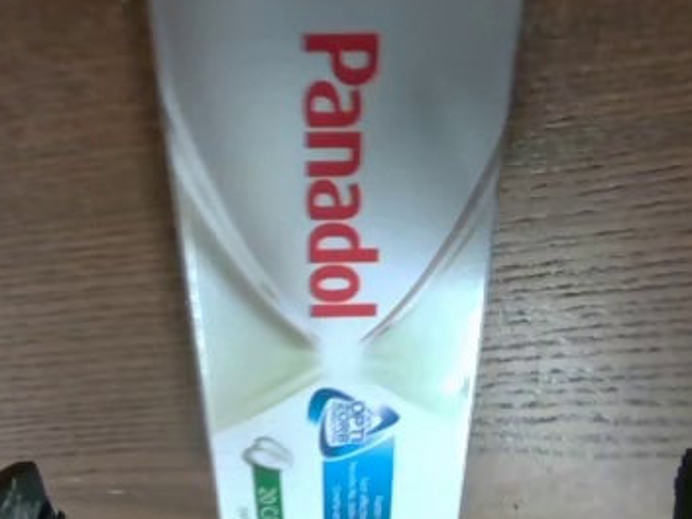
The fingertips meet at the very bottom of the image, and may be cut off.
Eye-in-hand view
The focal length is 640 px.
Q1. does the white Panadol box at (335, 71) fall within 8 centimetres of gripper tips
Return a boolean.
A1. True

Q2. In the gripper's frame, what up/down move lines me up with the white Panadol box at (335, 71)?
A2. 5.8 centimetres up

